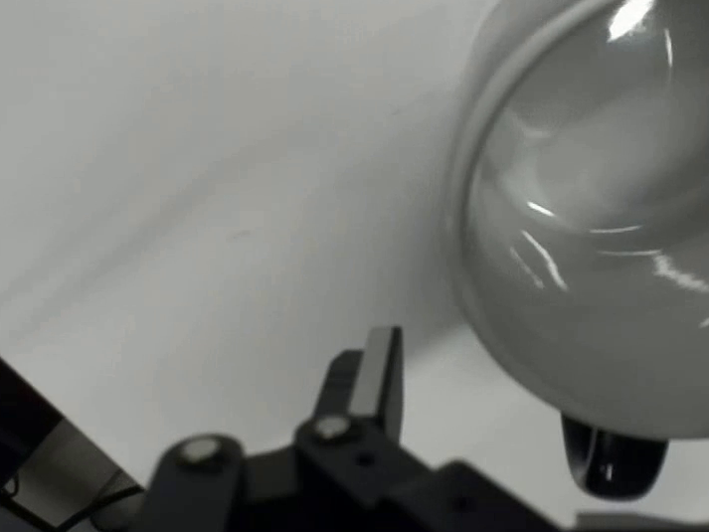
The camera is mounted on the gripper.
Looking at this photo, what's the depth of point (93, 312) (cm)?
Answer: 25.4
Camera distance of point (308, 49) (cm)?
Answer: 20.9
For this image, determine the depth of point (9, 200). Measure in cm.
Answer: 24.2
Distance, point (308, 49) to point (151, 180) (cm)?
Answer: 6.4
